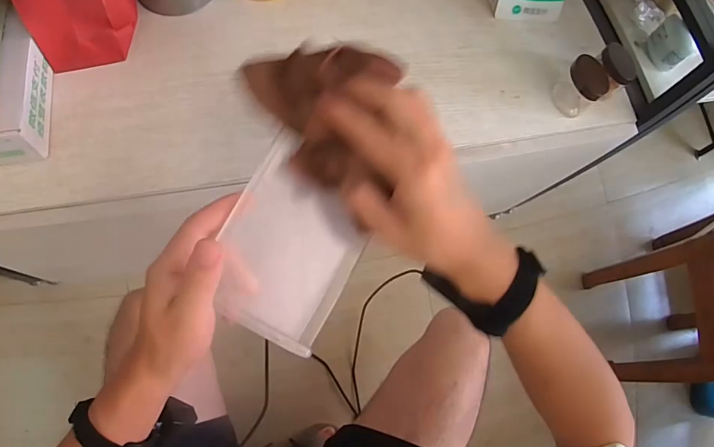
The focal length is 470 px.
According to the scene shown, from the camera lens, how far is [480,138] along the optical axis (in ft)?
1.628

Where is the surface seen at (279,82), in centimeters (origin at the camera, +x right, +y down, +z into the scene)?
(-4.9, -9.4, 29.6)

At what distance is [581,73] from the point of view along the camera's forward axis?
19.15 inches

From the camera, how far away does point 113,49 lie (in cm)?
39.8

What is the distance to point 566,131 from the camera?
0.551 metres

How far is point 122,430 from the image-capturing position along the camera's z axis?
0.284 metres

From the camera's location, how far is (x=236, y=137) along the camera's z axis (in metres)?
0.428

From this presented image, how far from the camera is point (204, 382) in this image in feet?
1.881

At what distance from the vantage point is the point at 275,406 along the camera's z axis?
818mm

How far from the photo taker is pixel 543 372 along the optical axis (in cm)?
32.0
